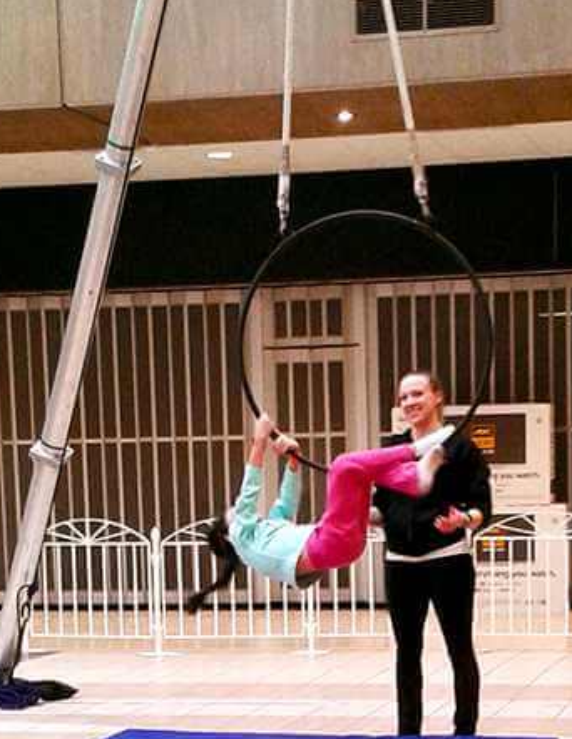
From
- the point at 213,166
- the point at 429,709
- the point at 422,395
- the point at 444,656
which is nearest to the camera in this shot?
the point at 422,395

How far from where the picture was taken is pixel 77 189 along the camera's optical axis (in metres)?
9.99

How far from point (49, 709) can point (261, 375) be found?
13.1 feet

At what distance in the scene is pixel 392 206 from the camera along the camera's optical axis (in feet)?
31.9

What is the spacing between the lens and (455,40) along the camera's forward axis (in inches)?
262

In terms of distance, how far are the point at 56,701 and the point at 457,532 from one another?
110 inches

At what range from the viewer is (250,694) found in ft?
21.8

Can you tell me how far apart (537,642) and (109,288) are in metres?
4.06

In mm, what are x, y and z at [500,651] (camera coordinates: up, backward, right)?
(-1604, -7875, 1223)

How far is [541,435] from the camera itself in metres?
9.43

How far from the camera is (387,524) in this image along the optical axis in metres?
4.75

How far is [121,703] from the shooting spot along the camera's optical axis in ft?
21.6

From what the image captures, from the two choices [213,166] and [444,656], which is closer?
[444,656]

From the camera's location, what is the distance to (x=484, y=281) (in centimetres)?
970

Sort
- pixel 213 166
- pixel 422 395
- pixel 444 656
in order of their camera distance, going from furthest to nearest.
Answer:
1. pixel 213 166
2. pixel 444 656
3. pixel 422 395

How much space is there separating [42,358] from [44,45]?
3713 mm

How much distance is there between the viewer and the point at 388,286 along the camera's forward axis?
979 centimetres

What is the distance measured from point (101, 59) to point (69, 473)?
4.26 m

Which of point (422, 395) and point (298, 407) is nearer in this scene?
point (422, 395)

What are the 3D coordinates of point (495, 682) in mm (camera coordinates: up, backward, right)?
(-1543, -6806, 1033)

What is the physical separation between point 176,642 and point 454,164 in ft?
12.2

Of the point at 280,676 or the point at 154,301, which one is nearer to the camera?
the point at 280,676

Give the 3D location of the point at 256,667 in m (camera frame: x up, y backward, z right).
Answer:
(-1.61, -7.50, -0.16)
